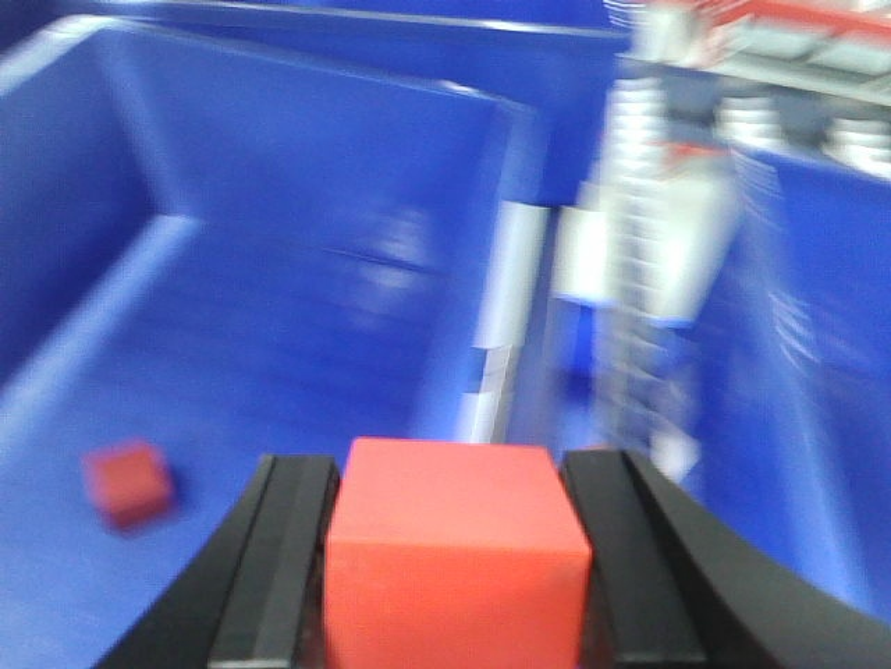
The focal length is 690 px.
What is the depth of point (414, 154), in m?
0.54
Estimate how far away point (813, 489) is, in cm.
30.1
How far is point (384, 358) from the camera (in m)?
0.54
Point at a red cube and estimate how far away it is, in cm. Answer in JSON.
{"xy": [128, 477], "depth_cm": 41.5}
